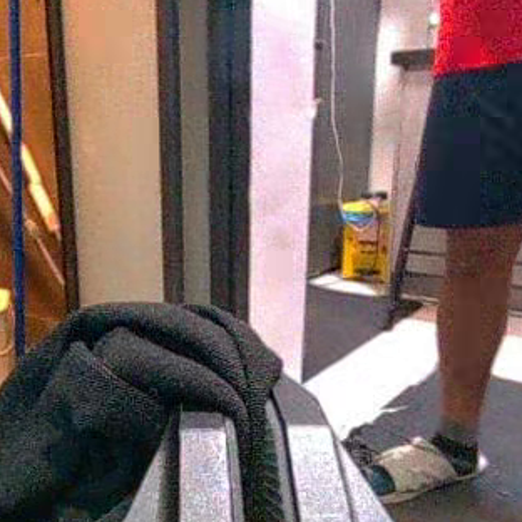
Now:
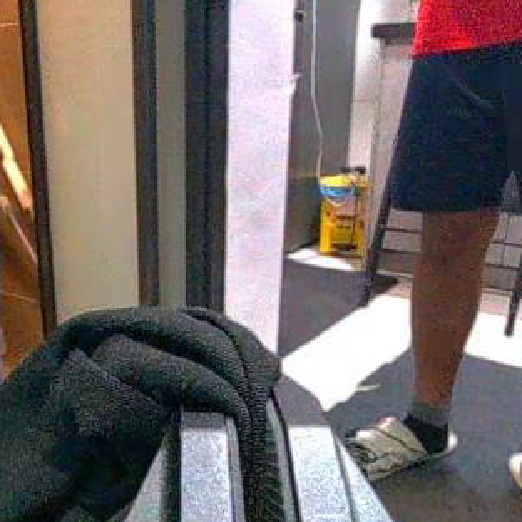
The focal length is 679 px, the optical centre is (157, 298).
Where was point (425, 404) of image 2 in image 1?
[453, 423]
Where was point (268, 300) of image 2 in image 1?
[292, 321]
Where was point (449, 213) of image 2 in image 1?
[473, 229]
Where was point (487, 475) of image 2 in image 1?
[519, 497]
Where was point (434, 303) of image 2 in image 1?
[460, 320]
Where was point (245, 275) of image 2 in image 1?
[269, 294]
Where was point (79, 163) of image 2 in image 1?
[105, 184]
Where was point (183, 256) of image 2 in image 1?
[207, 275]
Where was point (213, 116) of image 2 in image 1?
[236, 136]
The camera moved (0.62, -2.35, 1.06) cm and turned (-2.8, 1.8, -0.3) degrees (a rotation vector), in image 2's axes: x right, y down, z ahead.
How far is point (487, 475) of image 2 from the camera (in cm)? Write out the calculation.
In image 1: (519, 497)
Lens distortion: small
Without the rotation = (519, 497) rotated by (2.8, -1.8, 0.3) degrees = (487, 460)
Shift in y = 460 - 475 = -15 px
Pixels from centre = 460 - 298 = 162 px
Depth = (focal length * move down - pixels from centre * move ahead) / shift = (679 * (-2.35) - 162 * 1.06) / (-15) = (-1595.65 - 171.72) / (-15) = -1767.37 / (-15) = 117.8 cm
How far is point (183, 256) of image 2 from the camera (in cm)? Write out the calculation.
In image 1: (207, 275)
Lens distortion: small
Without the rotation = (207, 275) rotated by (2.8, -1.8, 0.3) degrees = (186, 242)
Shift in y = 242 - 256 = -14 px
Pixels from centre = 242 - 298 = -56 px
Depth = (focal length * move down - pixels from centre * move ahead) / shift = (679 * (-2.35) - (-56) * 1.06) / (-14) = (-1595.65 - (-59.36)) / (-14) = -1536.29 / (-14) = 109.7 cm
